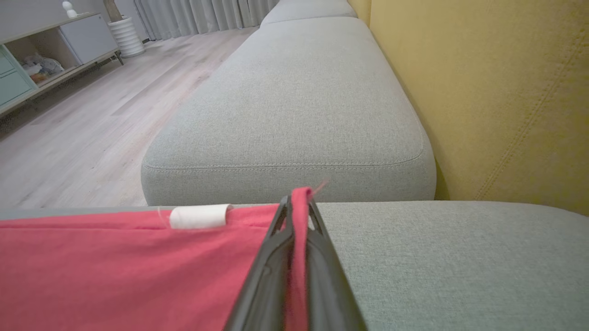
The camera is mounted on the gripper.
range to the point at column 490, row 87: 299 millimetres.
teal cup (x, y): Teal cup not visible.
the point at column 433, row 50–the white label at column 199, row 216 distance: 532 millimetres.
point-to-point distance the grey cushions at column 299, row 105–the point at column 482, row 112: 289 millimetres.
